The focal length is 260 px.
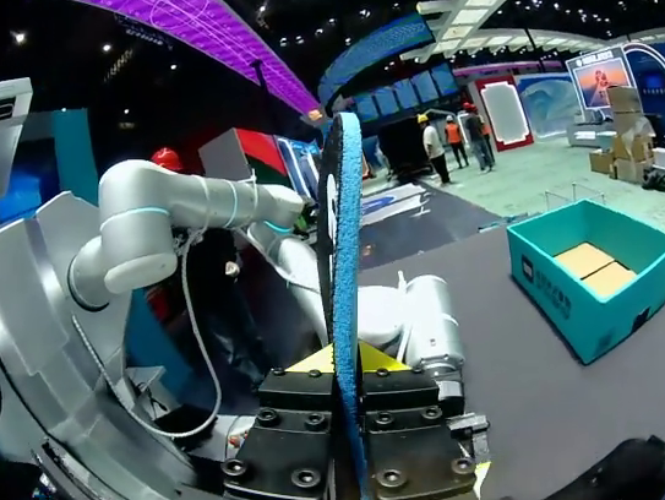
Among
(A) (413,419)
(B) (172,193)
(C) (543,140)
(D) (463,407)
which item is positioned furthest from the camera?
(C) (543,140)

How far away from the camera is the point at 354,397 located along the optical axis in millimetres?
87

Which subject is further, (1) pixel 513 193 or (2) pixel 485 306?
(1) pixel 513 193

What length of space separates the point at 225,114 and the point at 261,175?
2.87 metres

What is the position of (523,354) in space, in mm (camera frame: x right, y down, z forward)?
(347, 194, 353)

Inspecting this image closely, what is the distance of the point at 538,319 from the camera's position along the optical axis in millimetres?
402

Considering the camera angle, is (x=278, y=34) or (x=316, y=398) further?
(x=278, y=34)

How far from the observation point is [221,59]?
526.7 centimetres

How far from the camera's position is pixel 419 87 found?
640.0 cm

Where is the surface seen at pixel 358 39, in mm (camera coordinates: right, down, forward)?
(660, -6381, 5972)

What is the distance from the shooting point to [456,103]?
20.622 ft

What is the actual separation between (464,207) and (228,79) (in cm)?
735.7

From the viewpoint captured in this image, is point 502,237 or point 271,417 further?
point 502,237

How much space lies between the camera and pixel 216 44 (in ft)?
15.09

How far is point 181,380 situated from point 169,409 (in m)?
1.67

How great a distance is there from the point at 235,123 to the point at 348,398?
7.83m

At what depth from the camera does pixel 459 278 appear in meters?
0.69

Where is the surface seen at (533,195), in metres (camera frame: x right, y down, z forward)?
(2.851, -0.789, 2.842)

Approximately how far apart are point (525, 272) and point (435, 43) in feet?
27.77

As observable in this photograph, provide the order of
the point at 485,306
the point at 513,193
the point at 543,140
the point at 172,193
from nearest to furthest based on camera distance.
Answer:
the point at 172,193 < the point at 485,306 < the point at 513,193 < the point at 543,140

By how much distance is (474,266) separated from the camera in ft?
2.33

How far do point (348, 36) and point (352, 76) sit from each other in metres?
1.42

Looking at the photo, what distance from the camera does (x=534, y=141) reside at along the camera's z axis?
5530mm
